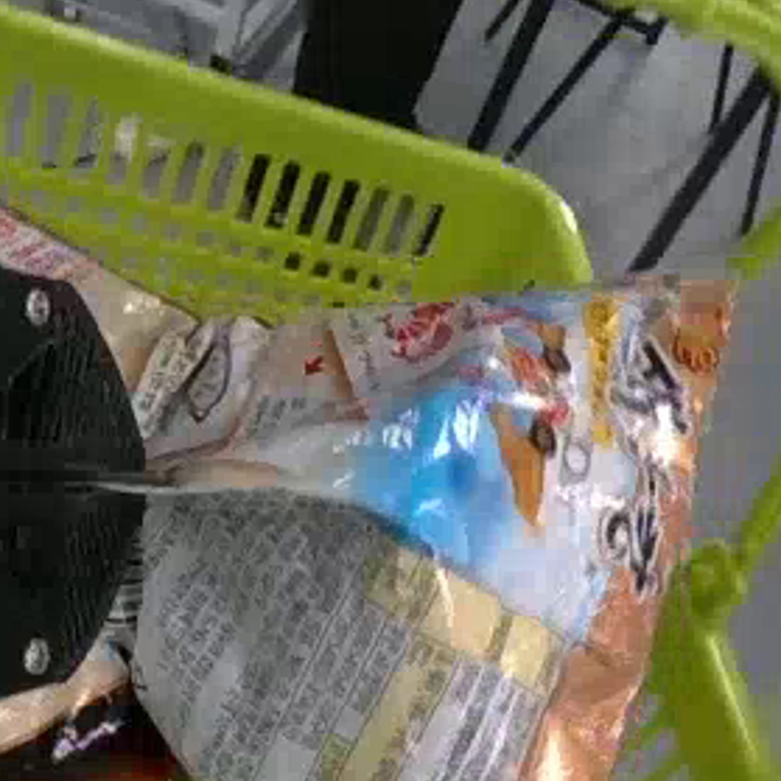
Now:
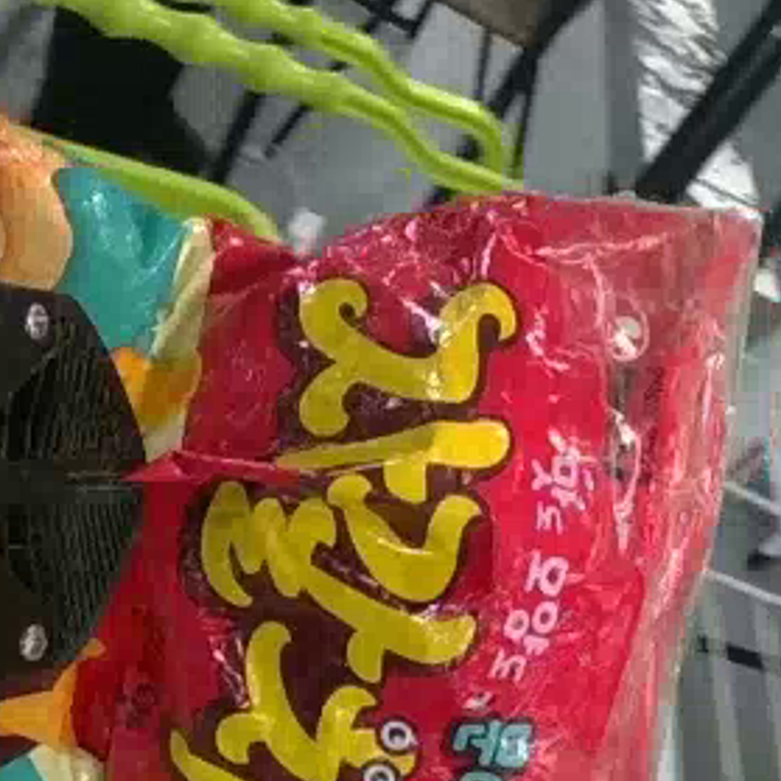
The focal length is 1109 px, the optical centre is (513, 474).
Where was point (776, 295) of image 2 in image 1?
out of view
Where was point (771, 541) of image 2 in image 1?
out of view
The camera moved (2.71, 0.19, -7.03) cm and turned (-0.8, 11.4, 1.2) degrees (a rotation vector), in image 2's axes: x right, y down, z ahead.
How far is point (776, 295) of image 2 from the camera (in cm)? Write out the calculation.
In image 1: out of view, so can't triangulate
Depth by eye ≈ 282.6 cm
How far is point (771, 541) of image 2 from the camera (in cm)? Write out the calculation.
In image 1: out of view, so can't triangulate
Depth by eye ≈ 207.4 cm
